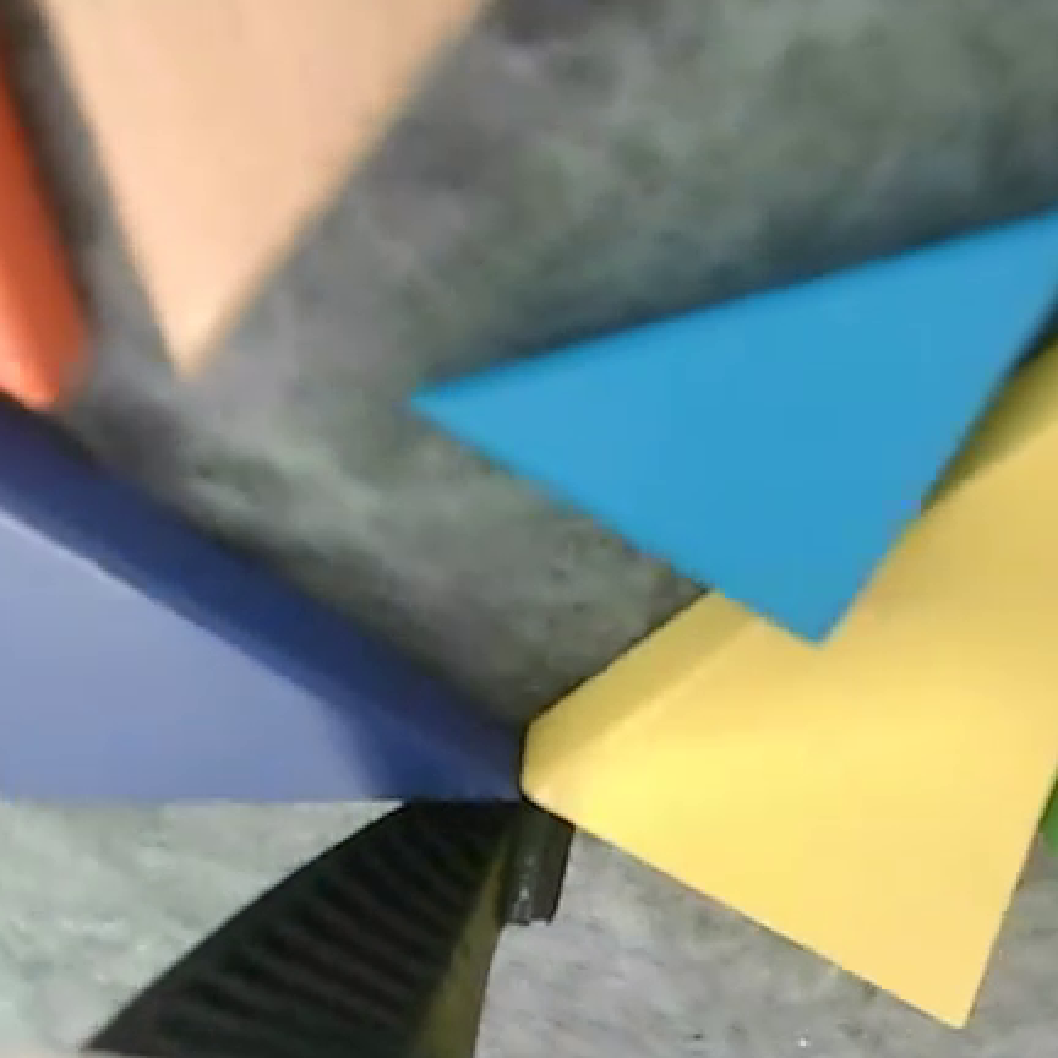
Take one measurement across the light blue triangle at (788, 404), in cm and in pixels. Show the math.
Actual size ~ 2.5 cm
Endpoints: (758, 294), (846, 608)
Size in pixels = sqrt((846 - 758)**2 + (608 - 294)**2) = 326 px
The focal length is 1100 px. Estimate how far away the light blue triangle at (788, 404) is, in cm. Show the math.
Distance from the camera = focal length * actual size / size in pixels = 1100 * 2.5 / 326 = 8.4 cm
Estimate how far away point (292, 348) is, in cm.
8.1
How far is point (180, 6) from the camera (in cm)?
6.3
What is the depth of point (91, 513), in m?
0.09
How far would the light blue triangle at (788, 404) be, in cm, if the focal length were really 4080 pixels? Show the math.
Distance from the camera = focal length * actual size / size in pixels = 4080 * 2.5 / 326 = 31.3 cm
